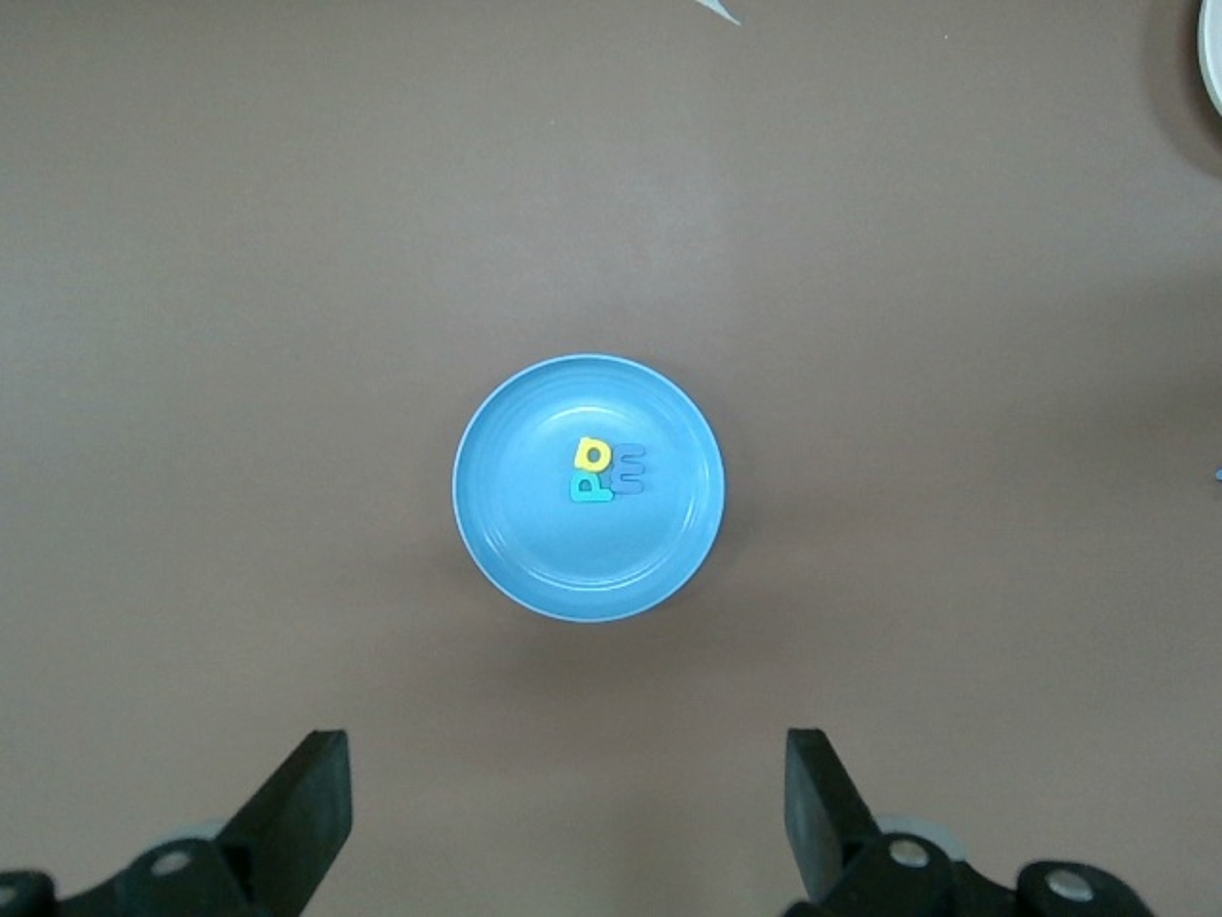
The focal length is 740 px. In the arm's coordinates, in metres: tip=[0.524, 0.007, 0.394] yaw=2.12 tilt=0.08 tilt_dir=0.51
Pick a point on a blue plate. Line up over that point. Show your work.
Blue plate: pixel (587, 467)
Spot straight below the gripper: (605, 461)
Error right in the image ~ -0.014 m
Error up in the image ~ -0.003 m
Image right, in the arm's axes = (cos(yaw), sin(yaw)) = (cos(2.12), sin(2.12)) = (-0.522, 0.853)
Image up, in the arm's axes = (-sin(yaw), cos(yaw)) = (-0.853, -0.522)
Move = error right * image right + error up * image up = -0.014 * (-0.522, 0.853) + (-0.003) * (-0.853, -0.522) = (0.010, -0.010) m
Goal = tip + move = (0.524, 0.007) + (0.010, -0.010) = (0.534, -0.003) m
Length of the move = sqrt(0.010**2 + (-0.010)**2) = 0.014 m
Lined up already (within 0.02 m)? 0.014 < 0.02, so yes
